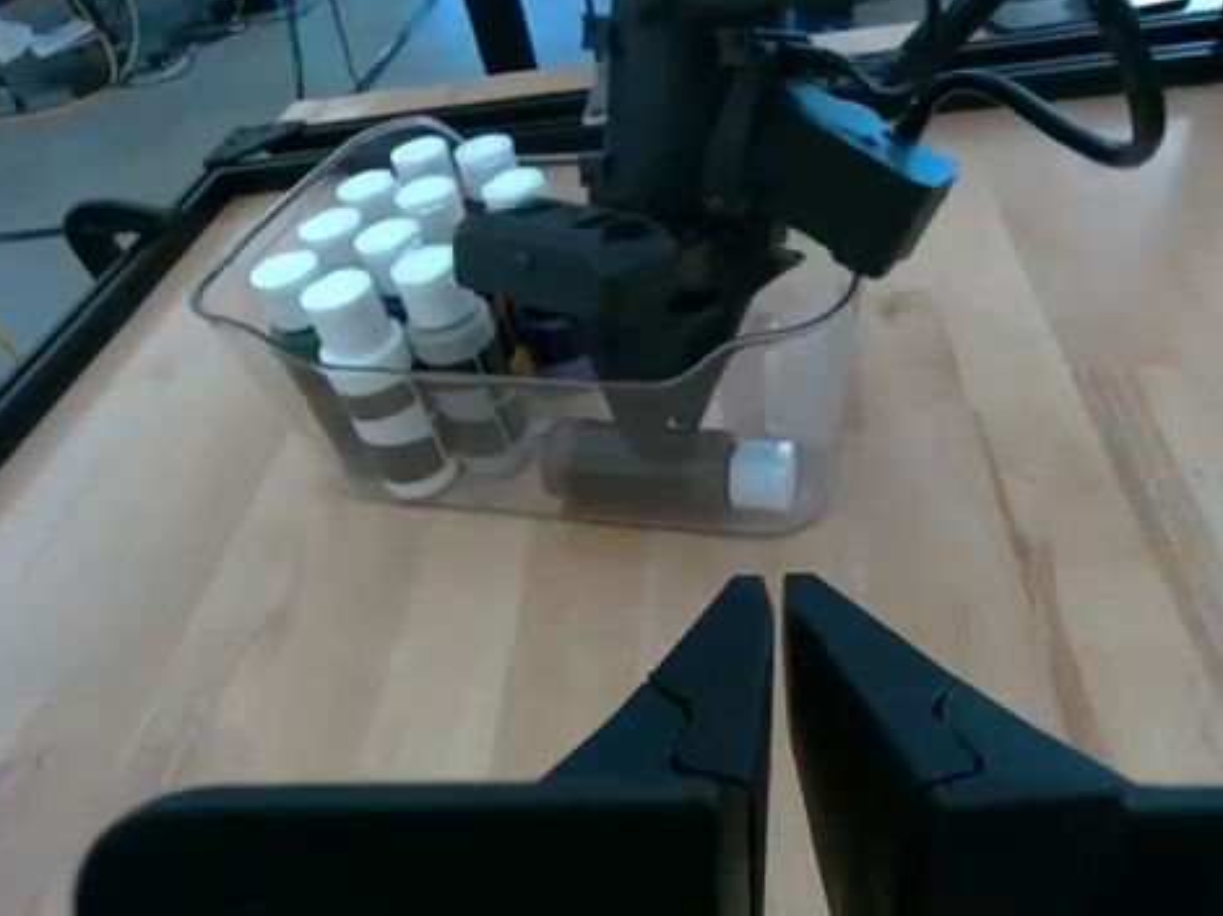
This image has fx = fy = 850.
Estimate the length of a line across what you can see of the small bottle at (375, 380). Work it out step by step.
True size ~ 10.1 cm
Edge pixels: (332, 275), (424, 499)
Size in pixels = sqrt((424 - 332)**2 + (499 - 275)**2) = 242 px
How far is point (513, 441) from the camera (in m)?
0.33
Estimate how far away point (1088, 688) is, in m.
0.27
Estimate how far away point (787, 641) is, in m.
0.10
